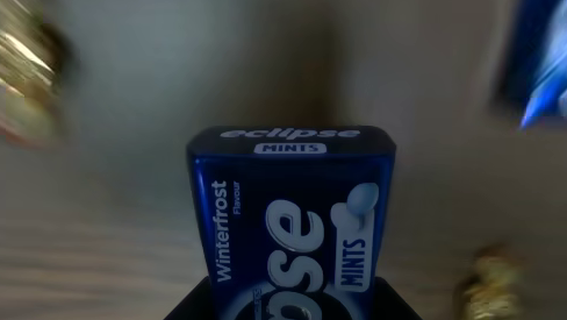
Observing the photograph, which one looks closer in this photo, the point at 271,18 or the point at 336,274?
the point at 336,274

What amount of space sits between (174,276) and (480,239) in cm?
13.6

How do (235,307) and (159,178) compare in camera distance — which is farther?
(159,178)

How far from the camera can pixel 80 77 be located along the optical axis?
14.4 cm

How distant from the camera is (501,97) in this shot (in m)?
0.15

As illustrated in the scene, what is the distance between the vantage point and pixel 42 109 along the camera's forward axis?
0.481 ft

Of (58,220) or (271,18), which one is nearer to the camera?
(271,18)

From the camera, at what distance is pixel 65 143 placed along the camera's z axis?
0.15 metres

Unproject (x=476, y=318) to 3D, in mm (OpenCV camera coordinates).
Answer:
(90, 74, 172)

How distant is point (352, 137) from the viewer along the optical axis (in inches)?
2.57

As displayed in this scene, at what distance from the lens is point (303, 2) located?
0.447ft

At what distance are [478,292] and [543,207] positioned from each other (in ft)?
0.16

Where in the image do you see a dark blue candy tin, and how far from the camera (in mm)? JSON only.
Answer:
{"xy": [292, 217], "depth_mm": 61}

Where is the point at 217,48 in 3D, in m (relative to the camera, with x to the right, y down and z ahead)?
(-0.024, -0.041, 0.141)

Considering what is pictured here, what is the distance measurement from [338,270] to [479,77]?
11.6 cm

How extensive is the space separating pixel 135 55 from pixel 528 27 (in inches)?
5.60

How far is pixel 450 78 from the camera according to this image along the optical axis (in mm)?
144

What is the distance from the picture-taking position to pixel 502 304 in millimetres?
169
